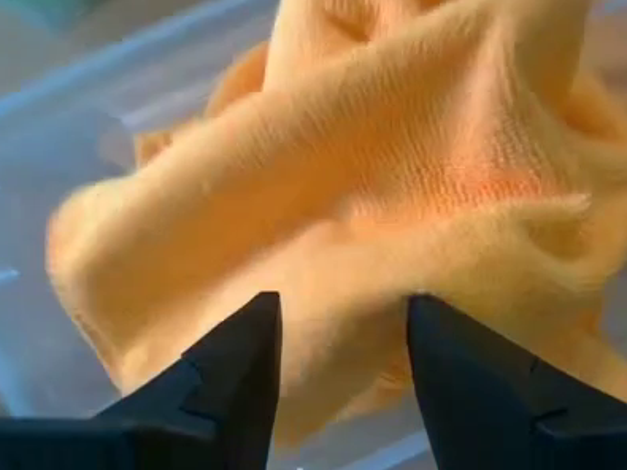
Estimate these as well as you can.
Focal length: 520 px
<question>is the point at column 538, row 461 closer than 3 cm to the camera
Options: No | Yes</question>
<answer>No</answer>
<question>which one is more distant the point at column 129, row 278 or the point at column 232, row 399
Options: the point at column 232, row 399 | the point at column 129, row 278</question>
<answer>the point at column 129, row 278</answer>
<question>How far back from the lens is the point at column 472, row 192?
Options: 12.7 cm | 6.9 cm | 23.3 cm</question>
<answer>12.7 cm</answer>
<question>Quick one: depth of the point at column 11, row 40?
Options: 52.8 cm | 29.5 cm</question>
<answer>29.5 cm</answer>
<question>Is it the point at column 357, row 2 or the point at column 473, row 43 that's closer to the camera?
Options: the point at column 357, row 2 | the point at column 473, row 43</question>
<answer>the point at column 473, row 43</answer>
<question>In the actual world, the point at column 538, row 461 is how far from the point at column 473, row 43?
Options: 4.4 cm | 9.5 cm</question>
<answer>9.5 cm</answer>
